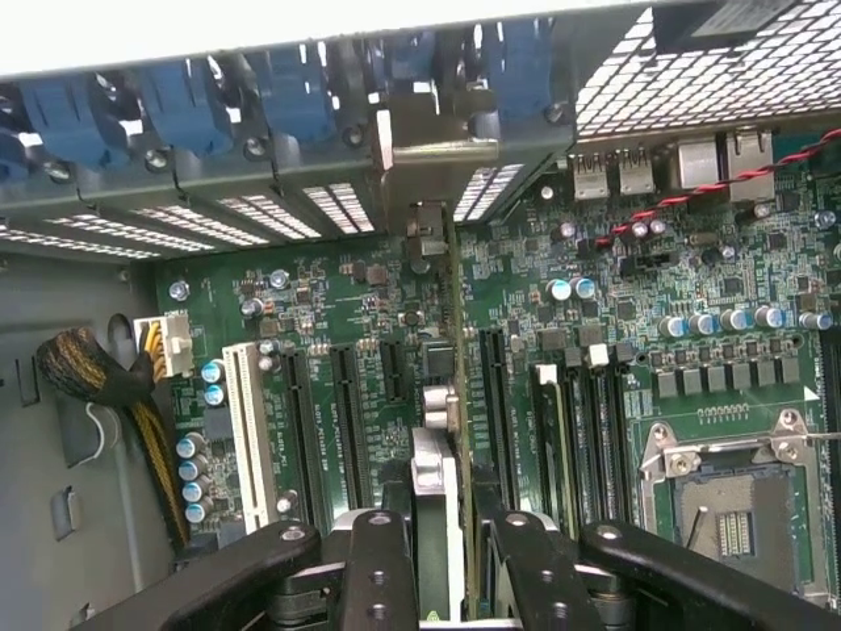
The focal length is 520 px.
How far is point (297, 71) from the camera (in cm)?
9.1
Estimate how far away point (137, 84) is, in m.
0.098
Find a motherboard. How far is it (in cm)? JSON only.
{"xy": [649, 362], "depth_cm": 21.8}
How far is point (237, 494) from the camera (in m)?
0.219
